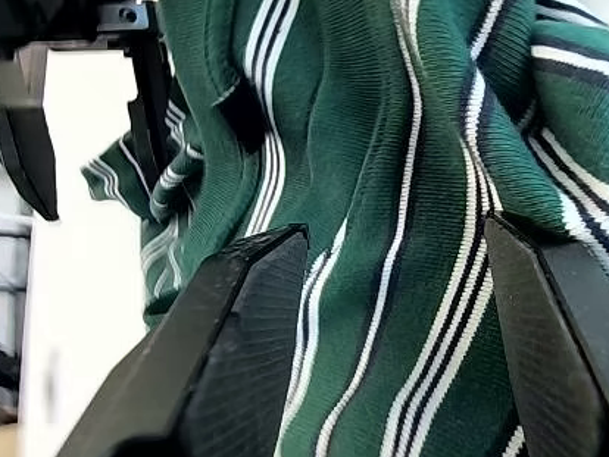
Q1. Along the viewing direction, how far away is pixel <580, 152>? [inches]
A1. 3.1 in.

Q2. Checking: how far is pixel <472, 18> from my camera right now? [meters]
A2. 0.092 m.

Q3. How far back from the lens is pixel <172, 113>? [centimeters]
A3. 24.3 cm.

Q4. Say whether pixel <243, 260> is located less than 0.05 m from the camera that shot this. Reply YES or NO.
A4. NO.

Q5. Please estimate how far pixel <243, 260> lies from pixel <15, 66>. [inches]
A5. 7.8 in.

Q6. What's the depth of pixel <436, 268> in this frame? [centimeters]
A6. 11.6 cm.

